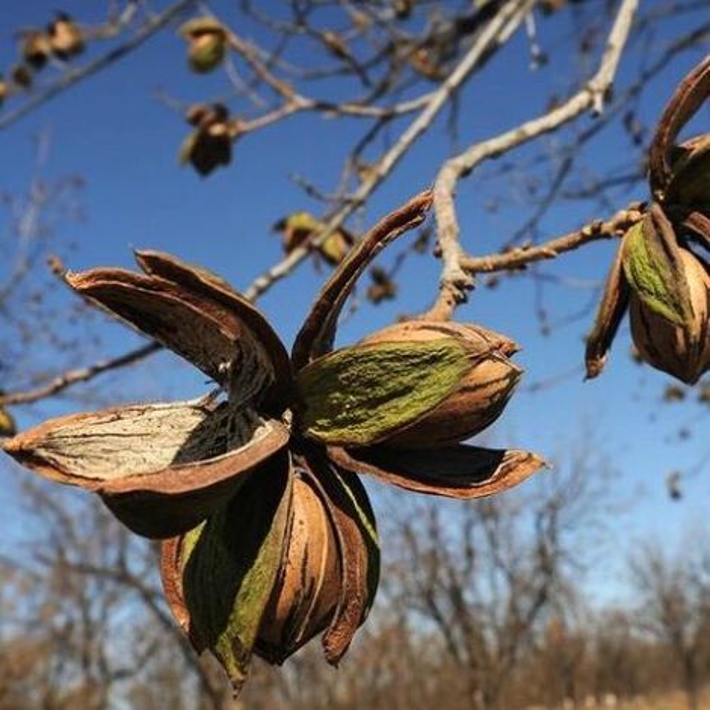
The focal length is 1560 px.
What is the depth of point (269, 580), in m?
0.309
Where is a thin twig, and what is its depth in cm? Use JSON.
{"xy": [555, 243], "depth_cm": 39.2}
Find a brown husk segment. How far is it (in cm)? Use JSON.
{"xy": [237, 568], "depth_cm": 31.1}
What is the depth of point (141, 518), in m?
0.293
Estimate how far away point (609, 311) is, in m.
0.368
